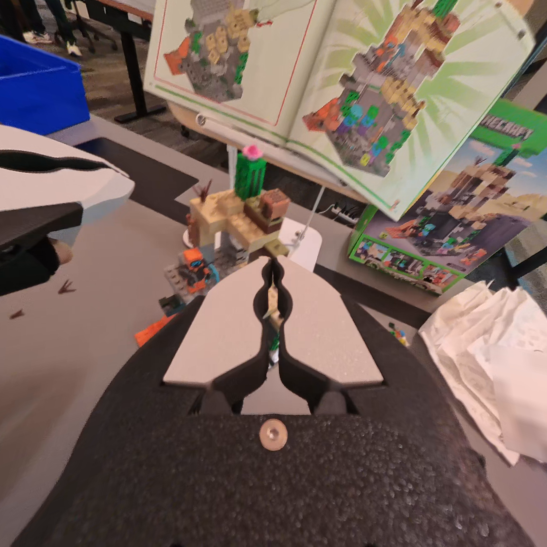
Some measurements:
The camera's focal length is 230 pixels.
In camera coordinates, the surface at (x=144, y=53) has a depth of 3265 mm.
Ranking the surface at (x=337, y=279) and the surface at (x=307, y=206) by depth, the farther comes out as the surface at (x=307, y=206).
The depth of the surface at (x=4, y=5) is 2230 mm.
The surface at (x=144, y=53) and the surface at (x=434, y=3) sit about 4664 mm from each other.
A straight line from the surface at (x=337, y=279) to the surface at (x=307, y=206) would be 1503 mm long.
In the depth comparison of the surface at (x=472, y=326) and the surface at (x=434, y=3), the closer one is the surface at (x=434, y=3).
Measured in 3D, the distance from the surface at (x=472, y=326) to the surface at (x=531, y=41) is 333 mm.
